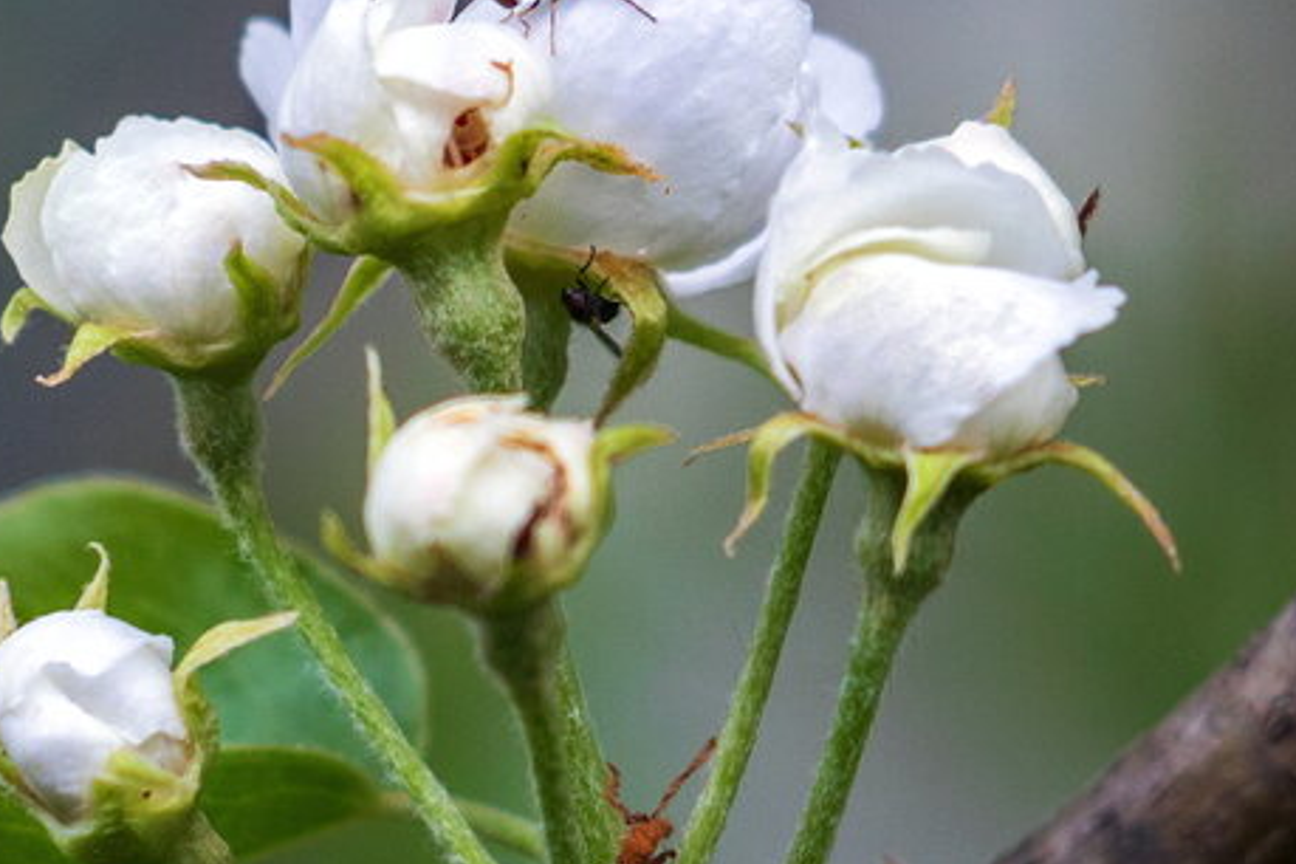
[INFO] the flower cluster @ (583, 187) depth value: 6in
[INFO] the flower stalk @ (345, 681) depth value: 5in
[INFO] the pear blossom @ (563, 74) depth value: 5in
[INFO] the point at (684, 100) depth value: 5in
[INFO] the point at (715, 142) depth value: 6in
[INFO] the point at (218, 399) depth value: 6in
